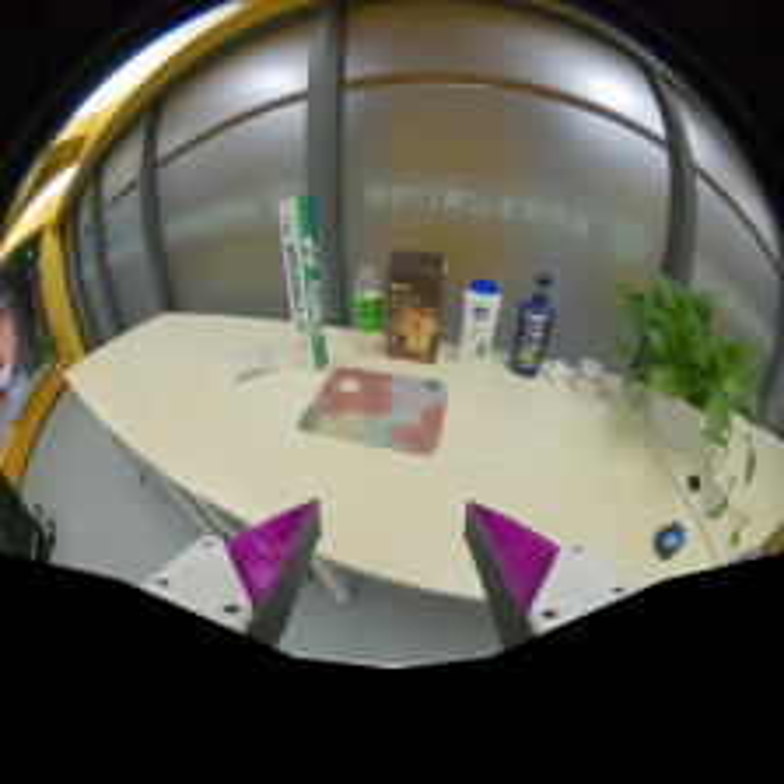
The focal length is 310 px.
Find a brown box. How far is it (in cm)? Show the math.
Position in the image: (418, 306)
Edge pixels: (385, 304), (440, 308)
Size in pixels = √((440 − 385)² + (308 − 304)²) = 55 px
True size ≈ 12.0 cm
Distance = focal length × true size / size in pixels = 310 × 12.0 / 55 = 67.6 cm
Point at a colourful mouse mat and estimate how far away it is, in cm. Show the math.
Position in the image: (376, 407)
Edge pixels: (315, 396), (442, 421)
Size in pixels = √((442 − 315)² + (421 − 396)²) = 129 px
True size ≈ 25.7 cm
Distance = focal length × true size / size in pixels = 310 × 25.7 / 129 = 61.8 cm
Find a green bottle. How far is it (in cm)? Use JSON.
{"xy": [365, 309], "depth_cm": 66.9}
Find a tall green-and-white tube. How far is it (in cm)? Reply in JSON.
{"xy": [299, 278], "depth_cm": 54.8}
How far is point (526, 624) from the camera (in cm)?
6.0
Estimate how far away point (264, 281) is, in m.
0.955
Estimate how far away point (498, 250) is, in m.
0.694
